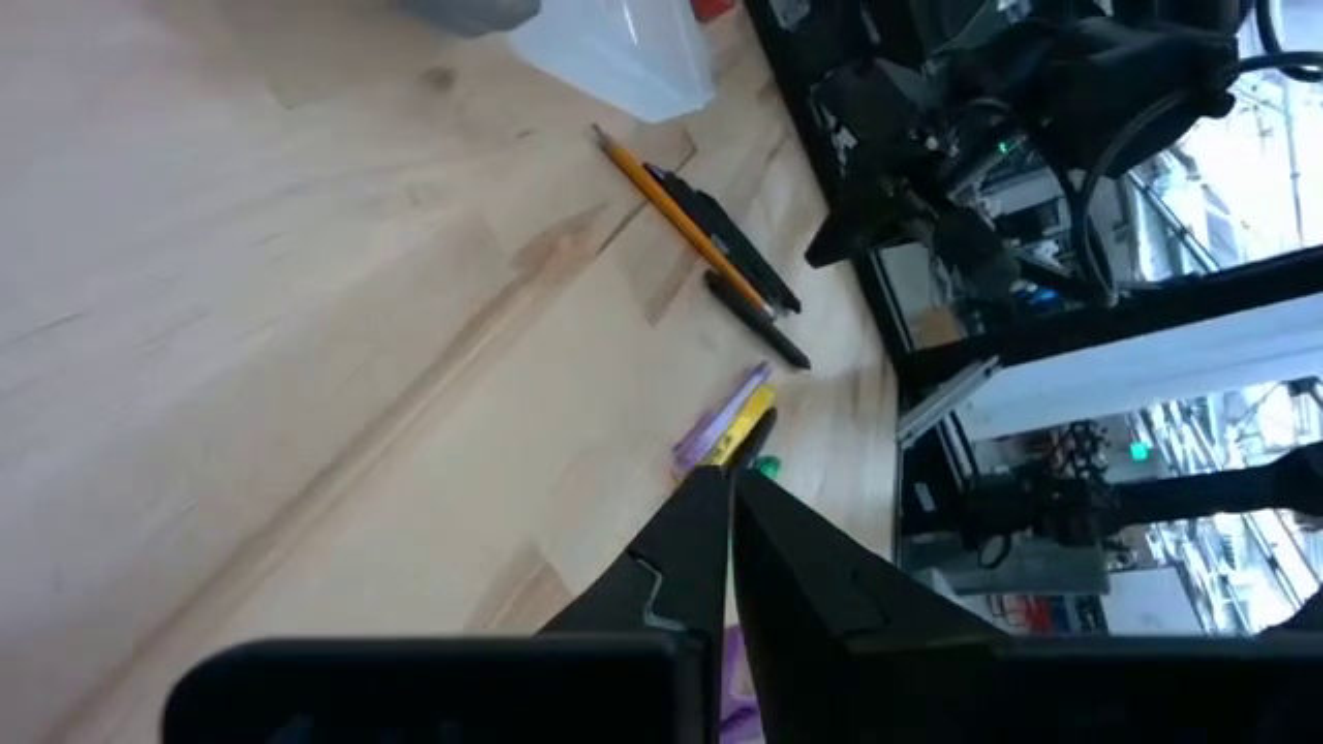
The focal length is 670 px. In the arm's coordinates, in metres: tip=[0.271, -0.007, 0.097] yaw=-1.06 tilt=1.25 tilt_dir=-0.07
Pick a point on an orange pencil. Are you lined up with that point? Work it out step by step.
Orange pencil: at (612, 147)
Going straight down, the gripper lands at: (341, 581)
Offset right in the image ≈ 0.067 m
Offset up in the image ≈ 0.212 m
Image right, in the arm's axes = (cos(yaw), sin(yaw)) = (cos(-1.06), sin(-1.06)) = (0.489, -0.872)
Image up, in the arm's axes = (-sin(yaw), cos(yaw)) = (0.872, 0.489)
Move = offset right × image right + offset up × image up = 0.067 × (0.489, -0.872) + 0.212 × (0.872, 0.489) = (0.218, 0.045) m
Target = tip + move = (0.271, -0.007) + (0.218, 0.045) = (0.489, 0.038) m
Length of the move = √(0.218² + 0.045²) = 0.223 m
Lined up (within 0.02 m)? 0.223 ≥ 0.02, so no
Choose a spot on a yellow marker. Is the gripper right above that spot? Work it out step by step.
Yellow marker: at (759, 401)
Going straight down, the gripper lands at: (341, 581)
Offset right in the image ≈ 0.210 m
Offset up in the image ≈ 0.148 m
Image right, in the arm's axes = (cos(yaw), sin(yaw)) = (cos(-1.06), sin(-1.06)) = (0.489, -0.872)
Image up, in the arm's axes = (-sin(yaw), cos(yaw)) = (0.872, 0.489)
Move = offset right × image right + offset up × image up = 0.210 × (0.489, -0.872) + 0.148 × (0.872, 0.489) = (0.232, -0.111) m
Target = tip + move = (0.271, -0.007) + (0.232, -0.111) = (0.503, -0.118) m
Length of the move = √(0.232² + (-0.111)²) = 0.257 m
Lined up (within 0.02 m)? 0.257 ≥ 0.02, so no
